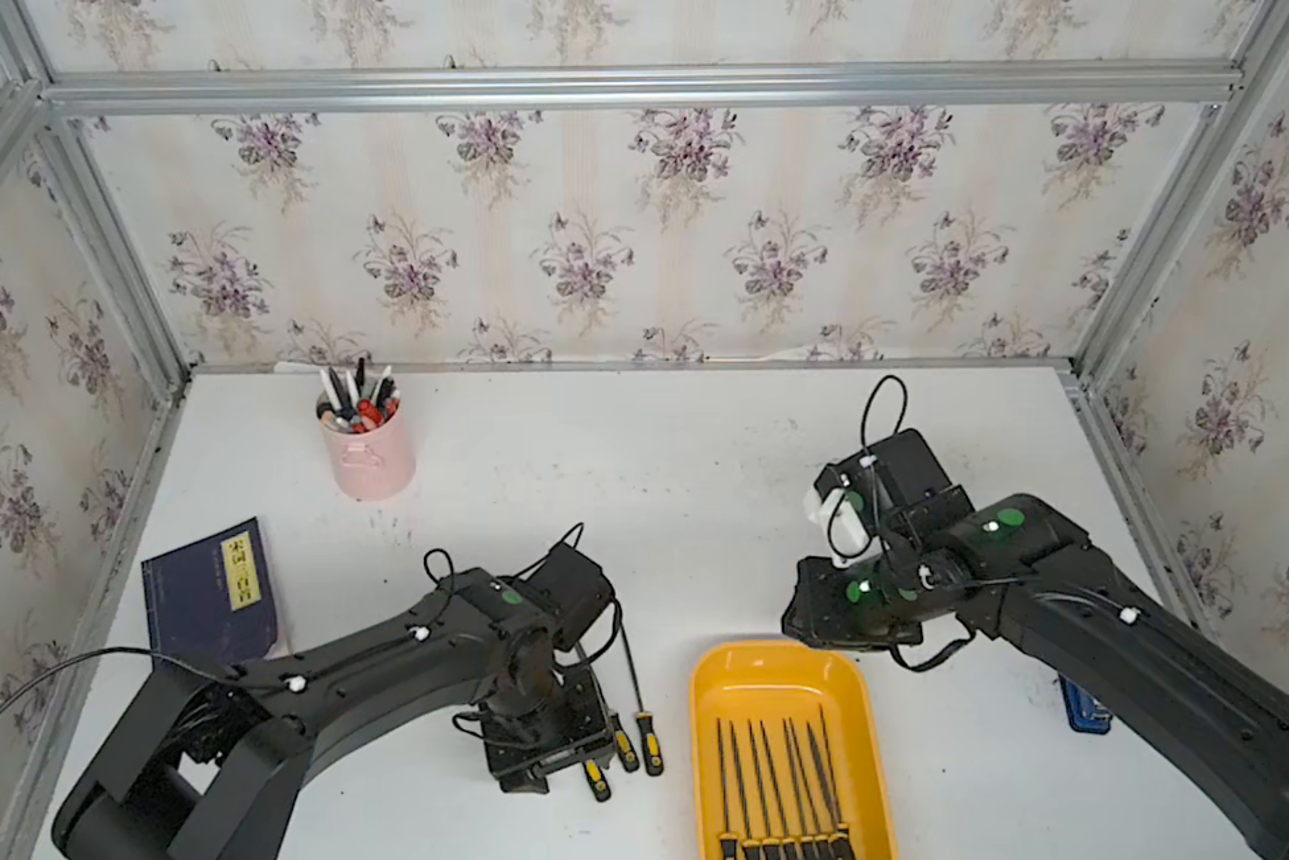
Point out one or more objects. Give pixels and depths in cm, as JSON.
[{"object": "pens in cup", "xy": [353, 403], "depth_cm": 106.1}, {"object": "pink pen cup", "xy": [377, 463], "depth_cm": 103.8}]
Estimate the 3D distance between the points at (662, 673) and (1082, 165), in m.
0.723
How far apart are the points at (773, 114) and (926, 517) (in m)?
0.567
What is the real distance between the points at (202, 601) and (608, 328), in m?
0.576
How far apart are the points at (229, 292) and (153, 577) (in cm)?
36.8
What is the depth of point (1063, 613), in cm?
53.5
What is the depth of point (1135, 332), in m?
1.198
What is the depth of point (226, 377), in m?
1.244
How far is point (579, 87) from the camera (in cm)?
97.1
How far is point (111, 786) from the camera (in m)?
0.471
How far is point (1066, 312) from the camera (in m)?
1.224
